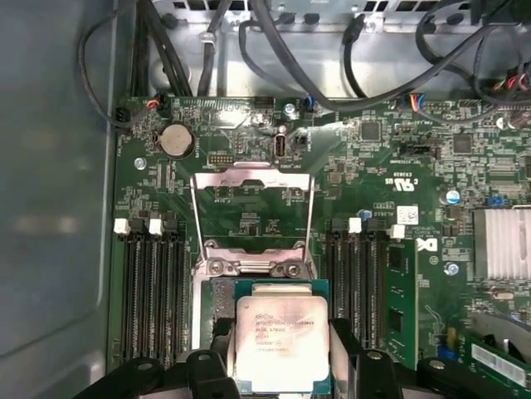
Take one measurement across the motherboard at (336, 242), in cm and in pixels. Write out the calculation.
True span ~ 23.8 cm
Opposite edges: (114, 232), (525, 251)
Span in the image = sqrt((525 - 114)**2 + (251 - 232)**2) = 411 px
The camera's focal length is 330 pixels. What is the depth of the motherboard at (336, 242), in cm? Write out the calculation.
Distance from the camera = focal length * true span / span in the image = 330 * 23.8 / 411 = 19.1 cm
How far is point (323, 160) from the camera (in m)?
0.208
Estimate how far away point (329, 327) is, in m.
0.152
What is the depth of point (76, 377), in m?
0.176
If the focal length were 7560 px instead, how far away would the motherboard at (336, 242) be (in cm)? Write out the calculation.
Distance from the camera = focal length * true span / span in the image = 7560 * 23.8 / 411 = 437.8 cm
